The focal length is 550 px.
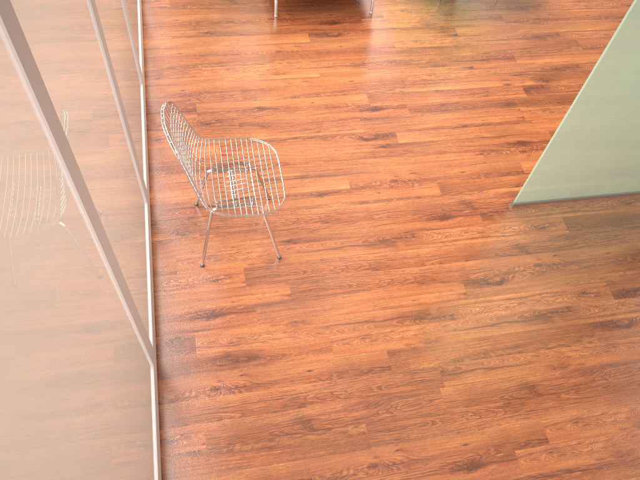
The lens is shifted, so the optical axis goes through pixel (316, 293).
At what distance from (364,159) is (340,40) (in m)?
1.25

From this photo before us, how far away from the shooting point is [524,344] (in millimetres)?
3056

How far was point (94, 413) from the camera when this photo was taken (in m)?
1.52

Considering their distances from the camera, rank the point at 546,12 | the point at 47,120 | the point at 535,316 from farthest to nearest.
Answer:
1. the point at 546,12
2. the point at 535,316
3. the point at 47,120

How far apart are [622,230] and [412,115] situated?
159cm

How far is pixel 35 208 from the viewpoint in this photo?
1.23 m

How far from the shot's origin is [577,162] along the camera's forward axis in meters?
3.29

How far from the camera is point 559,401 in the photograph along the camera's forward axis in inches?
114

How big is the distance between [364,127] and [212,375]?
2050 mm

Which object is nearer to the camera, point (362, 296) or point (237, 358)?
point (237, 358)

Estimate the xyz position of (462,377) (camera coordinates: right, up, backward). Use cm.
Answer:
(78, -44, -292)

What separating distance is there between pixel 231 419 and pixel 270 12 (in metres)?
3.32

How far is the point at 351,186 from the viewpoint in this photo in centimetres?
353

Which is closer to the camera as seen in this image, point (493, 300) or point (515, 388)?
point (515, 388)

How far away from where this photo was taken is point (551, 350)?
3049mm

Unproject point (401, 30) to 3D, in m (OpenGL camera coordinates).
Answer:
(0.69, 2.11, -4.41)

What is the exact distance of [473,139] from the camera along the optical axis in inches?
152

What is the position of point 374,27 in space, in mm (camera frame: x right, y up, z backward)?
(465, 2120, -4400)

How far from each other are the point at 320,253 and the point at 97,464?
6.55 feet

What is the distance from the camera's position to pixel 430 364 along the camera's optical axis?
295 cm

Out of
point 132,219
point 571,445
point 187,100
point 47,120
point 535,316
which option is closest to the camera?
point 47,120

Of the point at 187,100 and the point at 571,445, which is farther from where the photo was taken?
the point at 187,100

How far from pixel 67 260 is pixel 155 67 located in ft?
9.83
